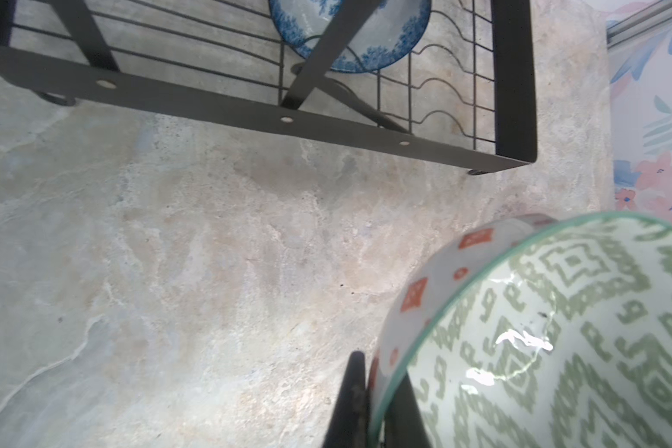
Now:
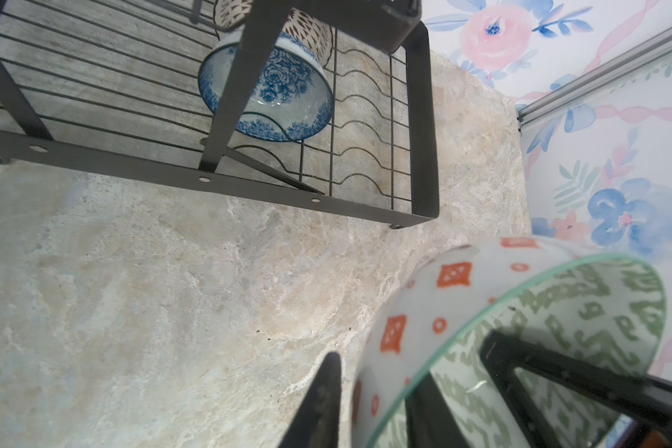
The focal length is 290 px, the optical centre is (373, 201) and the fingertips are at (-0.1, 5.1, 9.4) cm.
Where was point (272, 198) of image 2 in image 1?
[359, 141]
